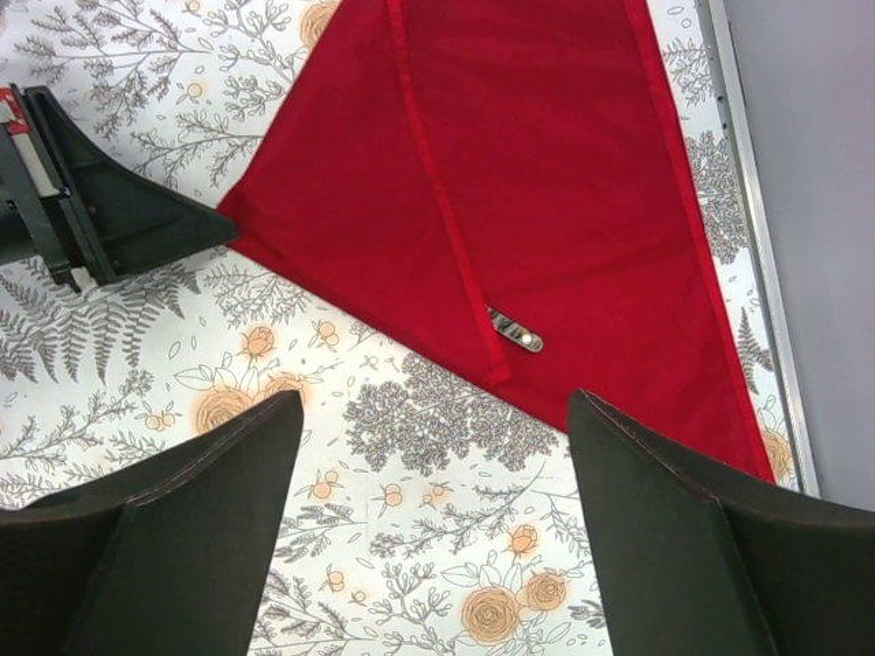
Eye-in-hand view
the deep red cloth napkin seen at (466, 156) depth from viewpoint (inches) = 14
